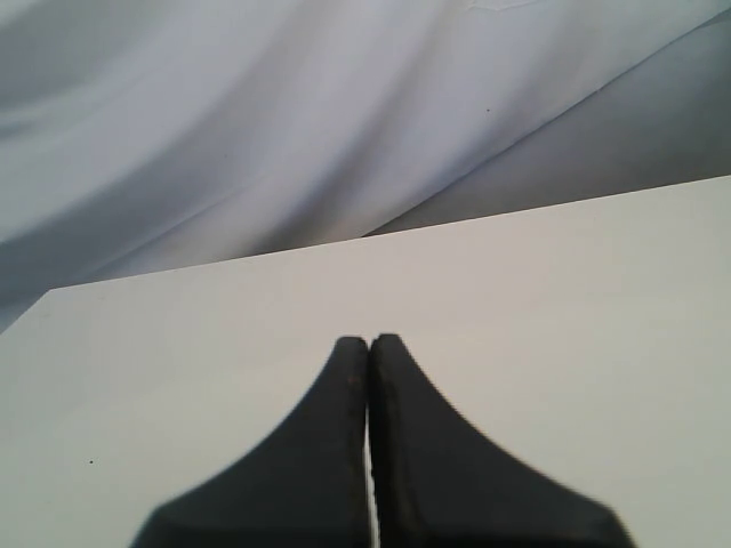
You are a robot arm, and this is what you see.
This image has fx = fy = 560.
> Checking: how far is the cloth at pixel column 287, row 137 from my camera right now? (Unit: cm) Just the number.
91.7
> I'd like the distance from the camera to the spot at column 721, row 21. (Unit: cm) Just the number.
86.4
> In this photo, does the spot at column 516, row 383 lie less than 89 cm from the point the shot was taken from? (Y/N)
Y
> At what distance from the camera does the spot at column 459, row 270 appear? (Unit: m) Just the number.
0.592
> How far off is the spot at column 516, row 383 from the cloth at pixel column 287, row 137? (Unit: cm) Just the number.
61.8
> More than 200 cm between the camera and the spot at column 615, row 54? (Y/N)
N
